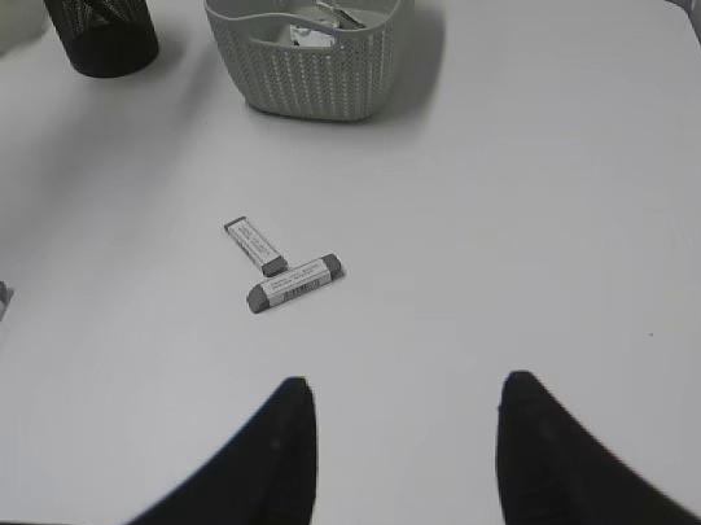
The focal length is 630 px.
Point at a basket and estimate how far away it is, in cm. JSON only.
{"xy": [341, 81], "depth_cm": 48.7}
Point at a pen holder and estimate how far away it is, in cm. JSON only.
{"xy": [108, 35], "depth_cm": 53.5}
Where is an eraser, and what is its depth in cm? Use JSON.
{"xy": [266, 258], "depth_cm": 42.4}
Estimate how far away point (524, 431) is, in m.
0.10
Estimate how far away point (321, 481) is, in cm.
34.2
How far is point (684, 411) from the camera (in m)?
0.38
